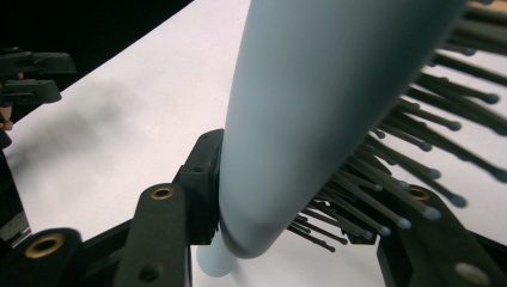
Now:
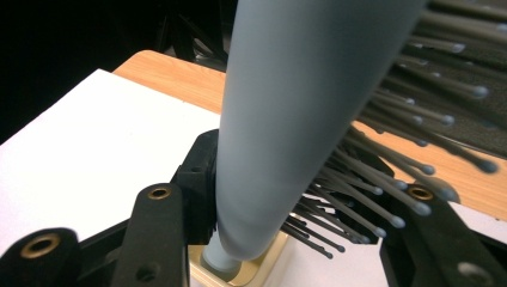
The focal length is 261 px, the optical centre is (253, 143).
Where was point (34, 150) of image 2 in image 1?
[168, 34]
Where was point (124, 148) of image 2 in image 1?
[232, 27]
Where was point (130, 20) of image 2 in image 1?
out of view
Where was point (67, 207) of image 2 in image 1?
[192, 59]
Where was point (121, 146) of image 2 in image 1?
[229, 26]
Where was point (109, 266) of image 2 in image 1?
on the gripper
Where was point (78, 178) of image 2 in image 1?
[199, 45]
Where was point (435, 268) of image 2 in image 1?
on the gripper
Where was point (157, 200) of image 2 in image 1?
on the gripper
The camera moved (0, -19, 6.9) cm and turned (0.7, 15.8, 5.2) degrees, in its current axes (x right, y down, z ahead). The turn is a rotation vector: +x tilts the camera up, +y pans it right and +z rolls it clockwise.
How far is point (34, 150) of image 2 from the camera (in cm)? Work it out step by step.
In image 1: (168, 34)
Lens distortion: small
With the camera's turn undone = (168, 34) rotated by (-0.7, -15.8, -5.2) degrees = (67, 35)
Shift in y = 35 - 150 = -115 px
Pixels from centre = 35 - 143 = -108 px
Depth = (focal length * move down - pixels from centre * move ahead) / shift = (261 * (-19) - (-108) * 6.9) / (-115) = (-4959 - (-745.2)) / (-115) = -4213.8 / (-115) = 36.6 cm
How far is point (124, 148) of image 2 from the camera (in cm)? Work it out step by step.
In image 1: (232, 27)
Lens distortion: small
With the camera's turn undone = (232, 27) rotated by (-0.7, -15.8, -5.2) degrees = (145, 29)
Shift in y = 29 - 148 = -119 px
Pixels from centre = 29 - 143 = -114 px
Depth = (focal length * move down - pixels from centre * move ahead) / shift = (261 * (-19) - (-114) * 6.9) / (-119) = (-4959 - (-786.6)) / (-119) = -4172.4 / (-119) = 35.1 cm
